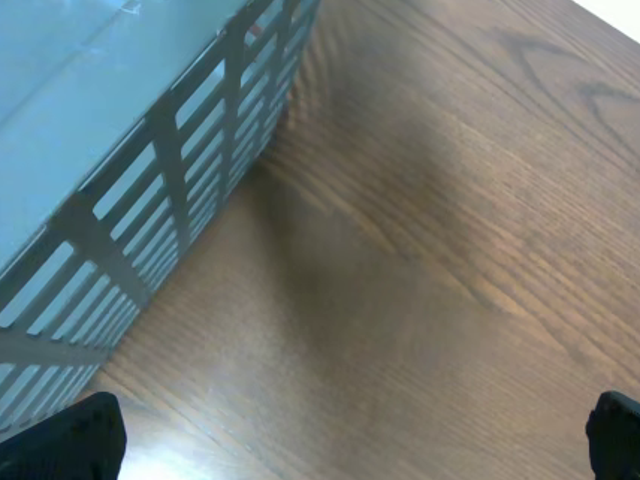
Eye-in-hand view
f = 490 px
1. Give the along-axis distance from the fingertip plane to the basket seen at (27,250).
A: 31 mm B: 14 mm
A
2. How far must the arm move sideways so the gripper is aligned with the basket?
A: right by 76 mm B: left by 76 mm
B
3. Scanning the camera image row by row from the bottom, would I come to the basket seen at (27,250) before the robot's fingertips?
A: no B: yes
A
